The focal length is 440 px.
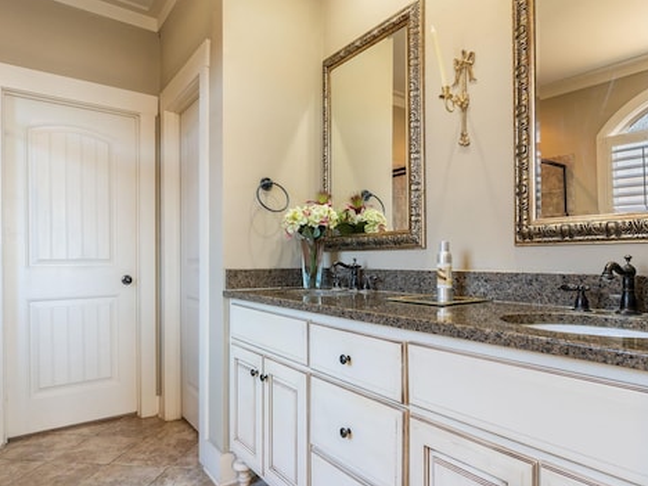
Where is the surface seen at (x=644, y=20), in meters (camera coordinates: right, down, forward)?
(0.90, -0.63, 1.15)

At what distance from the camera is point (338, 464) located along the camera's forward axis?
1.34 m

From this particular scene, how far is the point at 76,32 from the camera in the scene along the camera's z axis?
2859 mm

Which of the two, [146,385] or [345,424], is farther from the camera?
[146,385]

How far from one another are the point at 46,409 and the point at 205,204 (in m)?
1.68

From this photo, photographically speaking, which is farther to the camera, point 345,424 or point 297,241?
point 297,241

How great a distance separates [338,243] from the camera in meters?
2.24

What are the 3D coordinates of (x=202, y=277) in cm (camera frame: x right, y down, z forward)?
(-59, 17, 223)

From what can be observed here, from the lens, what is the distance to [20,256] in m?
2.69

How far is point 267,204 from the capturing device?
2.22 meters

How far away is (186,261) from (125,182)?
668 mm

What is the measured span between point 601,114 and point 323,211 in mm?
1181

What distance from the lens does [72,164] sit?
2.85 metres

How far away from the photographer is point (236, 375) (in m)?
2.00

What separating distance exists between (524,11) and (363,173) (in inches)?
37.6

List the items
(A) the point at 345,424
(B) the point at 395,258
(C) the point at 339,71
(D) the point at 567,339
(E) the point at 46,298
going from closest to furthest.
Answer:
(D) the point at 567,339, (A) the point at 345,424, (B) the point at 395,258, (C) the point at 339,71, (E) the point at 46,298

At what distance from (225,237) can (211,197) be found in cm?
23

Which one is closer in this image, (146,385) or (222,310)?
(222,310)

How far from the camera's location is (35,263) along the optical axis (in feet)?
8.97

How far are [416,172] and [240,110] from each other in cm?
91

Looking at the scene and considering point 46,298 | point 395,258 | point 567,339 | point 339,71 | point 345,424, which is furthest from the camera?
point 46,298

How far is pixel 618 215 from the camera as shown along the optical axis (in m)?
1.17

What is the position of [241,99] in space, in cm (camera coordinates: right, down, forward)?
(-39, -69, 214)
